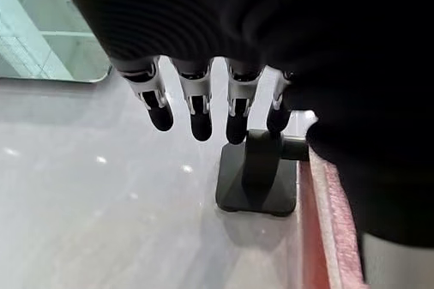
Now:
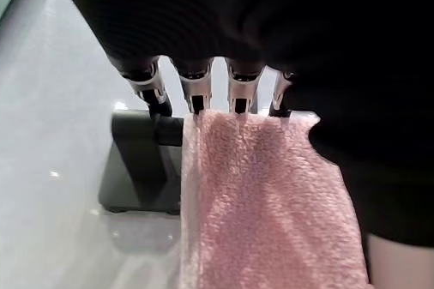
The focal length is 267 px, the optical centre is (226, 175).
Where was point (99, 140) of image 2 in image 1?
[209, 149]
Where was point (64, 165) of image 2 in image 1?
[182, 168]
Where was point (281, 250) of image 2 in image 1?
hidden
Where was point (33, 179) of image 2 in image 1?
[160, 179]
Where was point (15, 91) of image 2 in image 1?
[137, 103]
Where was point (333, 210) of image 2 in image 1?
hidden
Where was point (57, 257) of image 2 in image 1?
[185, 246]
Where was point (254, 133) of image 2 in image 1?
hidden
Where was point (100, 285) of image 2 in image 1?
[222, 272]
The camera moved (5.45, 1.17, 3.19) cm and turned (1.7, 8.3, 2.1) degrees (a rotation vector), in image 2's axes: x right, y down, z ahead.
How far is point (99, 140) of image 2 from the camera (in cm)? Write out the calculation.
Match in image 1: (209, 149)
Lens distortion: small
With the camera's turn undone = (209, 149) rotated by (-1.7, -8.3, -2.1) degrees = (169, 158)
Parallax in x = 169 - 99 = 70 px
Pixels from centre = 169 - 226 = -57 px
Depth = (focal length · move right - pixels from centre · move ahead) / parallax = (267 · 5.45 - (-57) · 3.19) / 70 = (1455.15 - (-181.83)) / 70 = 1636.98 / 70 = 23.4 cm
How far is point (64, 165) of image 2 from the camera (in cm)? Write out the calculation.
Match in image 1: (182, 168)
Lens distortion: small
With the camera's turn undone = (182, 168) rotated by (-1.7, -8.3, -2.1) degrees = (141, 178)
Parallax in x = 141 - 64 = 77 px
Pixels from centre = 141 - 226 = -85 px
Depth = (focal length · move right - pixels from centre · move ahead) / parallax = (267 · 5.45 - (-85) · 3.19) / 77 = (1455.15 - (-271.15)) / 77 = 1726.3 / 77 = 22.4 cm
